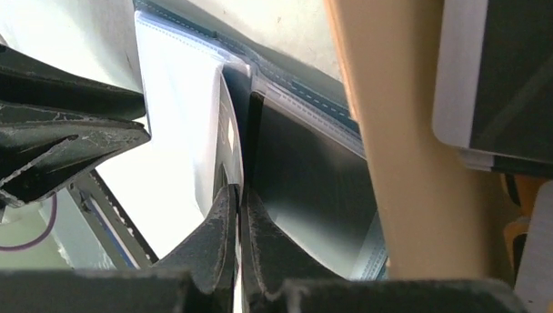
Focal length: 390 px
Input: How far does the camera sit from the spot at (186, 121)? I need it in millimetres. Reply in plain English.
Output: Seen from the camera, the spot at (186, 121) lies at a depth of 180 mm.
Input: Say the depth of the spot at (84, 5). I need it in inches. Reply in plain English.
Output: From where the picture was taken, the spot at (84, 5) is about 9.3 in away.
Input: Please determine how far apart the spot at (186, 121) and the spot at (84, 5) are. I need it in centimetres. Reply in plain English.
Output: The segment joining the spot at (186, 121) and the spot at (84, 5) has a length of 12.6 cm.
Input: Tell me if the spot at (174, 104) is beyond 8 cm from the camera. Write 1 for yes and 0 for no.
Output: 1
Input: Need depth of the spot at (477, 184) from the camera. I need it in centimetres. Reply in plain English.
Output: Along the camera's viewing axis, the spot at (477, 184) is 7.6 cm out.
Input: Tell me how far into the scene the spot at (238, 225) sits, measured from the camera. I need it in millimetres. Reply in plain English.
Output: The range from the camera to the spot at (238, 225) is 115 mm.
